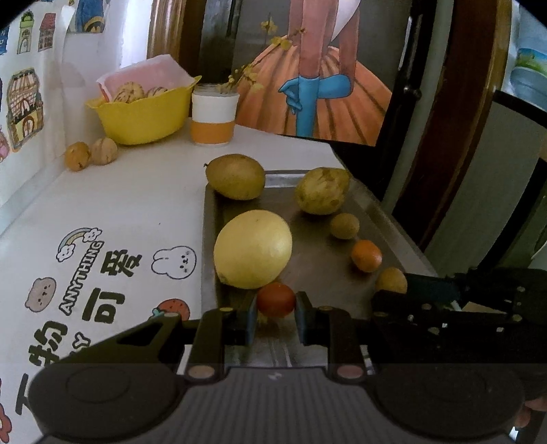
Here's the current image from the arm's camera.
Query: Find the distance between the point at (415, 265) and the point at (472, 252). [m] A rough figure will do.
Result: I'd say 0.57 m.
Query: Find the distance between the point at (462, 101) and the point at (184, 260). [m] A rough figure will do.
Result: I'd say 0.91 m.
Query: Find the distance between the point at (315, 370) and the point at (111, 84). [m] A rough figure will do.
Result: I'd say 0.46 m.
Query: Answer this for the image: the point at (338, 84) closer to the camera than the point at (184, 260)?
Result: Nope
Query: Where along the depth axis is the point at (462, 101), counting from the camera, in m? A rough figure will do.
Result: Somewhere near 0.58 m.
Query: Report the depth value at the point at (415, 265). [m] A rough figure will do.
Result: Somewhere near 0.22 m.
